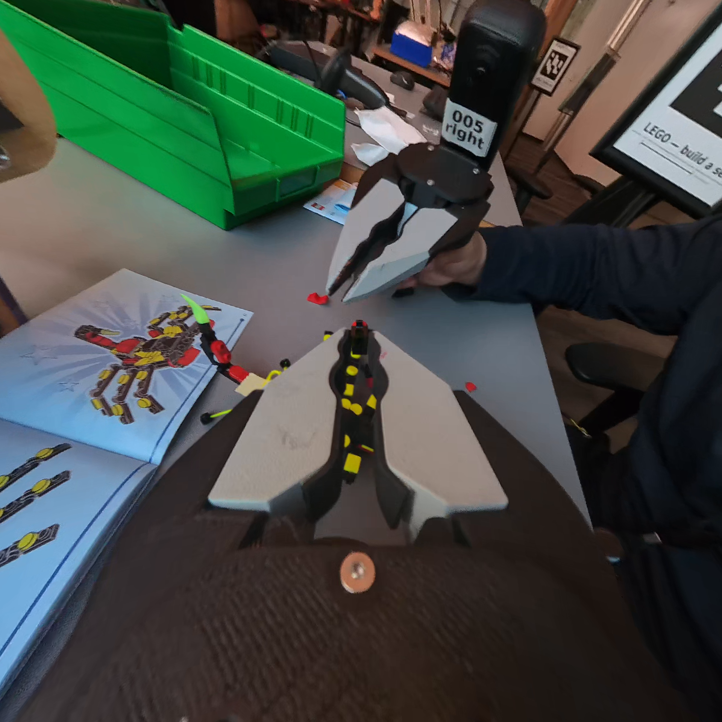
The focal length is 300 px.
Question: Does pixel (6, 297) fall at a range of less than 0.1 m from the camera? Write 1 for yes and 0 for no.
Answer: 0

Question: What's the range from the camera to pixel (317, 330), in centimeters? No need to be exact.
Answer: 26 cm

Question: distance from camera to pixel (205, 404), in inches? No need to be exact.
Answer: 8 in

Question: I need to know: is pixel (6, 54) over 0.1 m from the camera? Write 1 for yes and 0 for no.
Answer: 1

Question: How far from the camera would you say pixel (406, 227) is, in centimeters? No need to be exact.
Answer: 20 cm

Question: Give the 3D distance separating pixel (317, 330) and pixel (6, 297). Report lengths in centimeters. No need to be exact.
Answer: 18 cm

